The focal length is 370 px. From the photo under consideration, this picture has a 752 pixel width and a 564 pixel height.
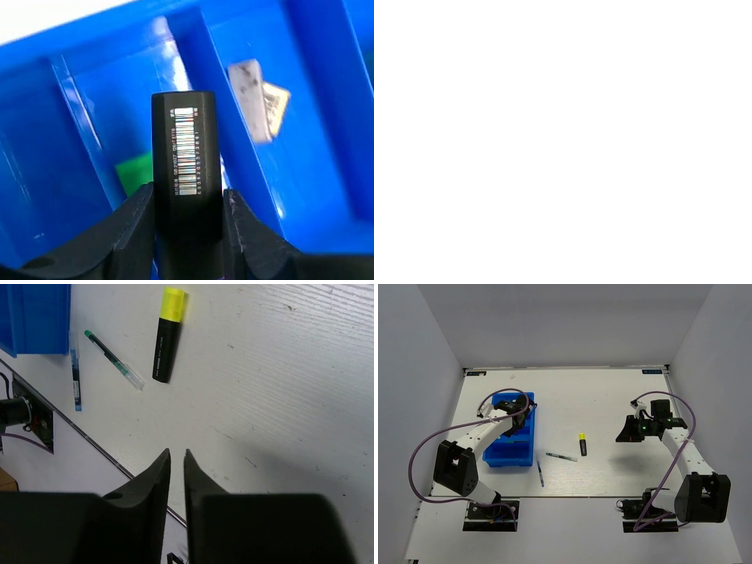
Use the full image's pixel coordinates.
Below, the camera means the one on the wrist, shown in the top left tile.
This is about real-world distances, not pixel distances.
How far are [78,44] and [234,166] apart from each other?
129mm

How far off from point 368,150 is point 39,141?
0.218 metres

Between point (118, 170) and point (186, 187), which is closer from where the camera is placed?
point (186, 187)

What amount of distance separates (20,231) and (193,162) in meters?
0.168

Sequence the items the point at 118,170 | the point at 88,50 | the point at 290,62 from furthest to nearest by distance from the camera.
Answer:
the point at 290,62, the point at 118,170, the point at 88,50

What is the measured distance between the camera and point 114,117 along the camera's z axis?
0.251m

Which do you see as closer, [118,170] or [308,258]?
[308,258]

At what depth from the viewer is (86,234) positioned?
9.5 centimetres

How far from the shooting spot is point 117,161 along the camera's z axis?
253 mm

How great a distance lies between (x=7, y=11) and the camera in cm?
24.3

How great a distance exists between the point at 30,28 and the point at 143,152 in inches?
4.25

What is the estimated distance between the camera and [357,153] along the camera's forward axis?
0.254 metres

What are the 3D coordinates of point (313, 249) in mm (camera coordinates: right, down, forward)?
(94, 81, 268)

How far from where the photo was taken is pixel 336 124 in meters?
0.265

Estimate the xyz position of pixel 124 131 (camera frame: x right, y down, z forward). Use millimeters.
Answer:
(-42, -5, 253)

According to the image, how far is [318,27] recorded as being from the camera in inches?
9.57

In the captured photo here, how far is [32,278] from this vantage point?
43 millimetres
